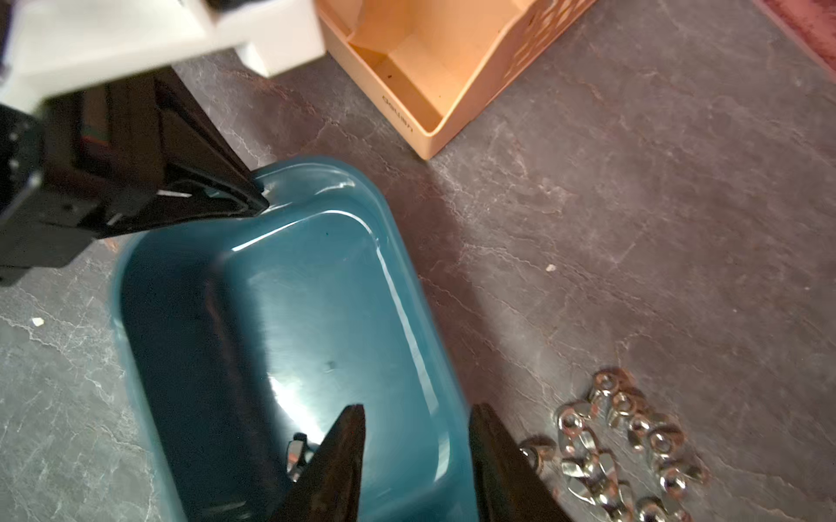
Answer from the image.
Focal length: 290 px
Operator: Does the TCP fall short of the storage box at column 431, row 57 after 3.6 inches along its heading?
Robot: yes
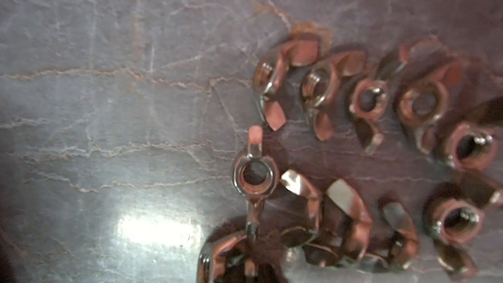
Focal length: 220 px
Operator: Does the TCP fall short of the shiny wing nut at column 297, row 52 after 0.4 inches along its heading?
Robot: yes
